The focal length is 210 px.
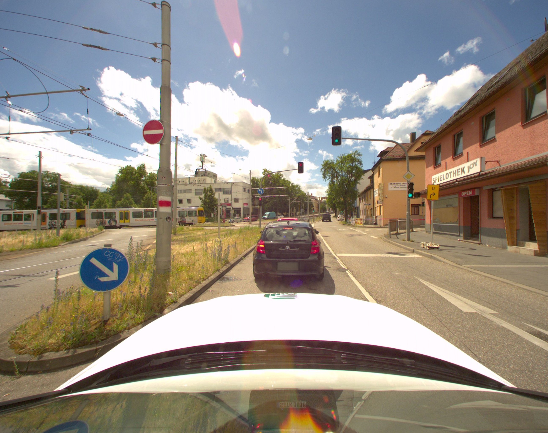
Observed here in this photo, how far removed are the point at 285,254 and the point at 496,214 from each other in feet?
35.1

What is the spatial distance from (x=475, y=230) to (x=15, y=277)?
18242 mm

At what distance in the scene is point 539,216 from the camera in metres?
6.98

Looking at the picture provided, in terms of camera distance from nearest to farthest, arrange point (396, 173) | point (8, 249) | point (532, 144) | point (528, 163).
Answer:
point (528, 163), point (532, 144), point (8, 249), point (396, 173)

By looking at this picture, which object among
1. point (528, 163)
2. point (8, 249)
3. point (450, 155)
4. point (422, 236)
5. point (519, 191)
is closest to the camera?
point (528, 163)

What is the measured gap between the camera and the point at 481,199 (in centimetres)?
976

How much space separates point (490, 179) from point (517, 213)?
1548 mm

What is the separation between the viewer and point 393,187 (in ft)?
85.4

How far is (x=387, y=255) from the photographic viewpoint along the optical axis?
7.78 metres

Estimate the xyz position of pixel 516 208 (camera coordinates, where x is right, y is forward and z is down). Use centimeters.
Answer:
(929, 798, -27)

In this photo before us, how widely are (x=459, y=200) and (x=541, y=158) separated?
541 centimetres

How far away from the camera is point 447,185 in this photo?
11069mm

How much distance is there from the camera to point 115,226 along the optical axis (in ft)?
113

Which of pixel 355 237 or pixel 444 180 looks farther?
pixel 355 237

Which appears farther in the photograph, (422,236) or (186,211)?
(186,211)

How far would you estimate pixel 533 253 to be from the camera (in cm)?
707

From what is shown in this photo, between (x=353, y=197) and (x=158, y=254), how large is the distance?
115 ft

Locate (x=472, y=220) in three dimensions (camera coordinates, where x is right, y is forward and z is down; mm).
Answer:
(10348, 10903, 261)

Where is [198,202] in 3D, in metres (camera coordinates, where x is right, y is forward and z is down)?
(-28.49, 73.39, -4.69)

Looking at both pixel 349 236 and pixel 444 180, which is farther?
pixel 349 236

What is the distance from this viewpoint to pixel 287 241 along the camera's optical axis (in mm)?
4482

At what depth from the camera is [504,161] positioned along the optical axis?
852cm

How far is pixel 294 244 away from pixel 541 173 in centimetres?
913
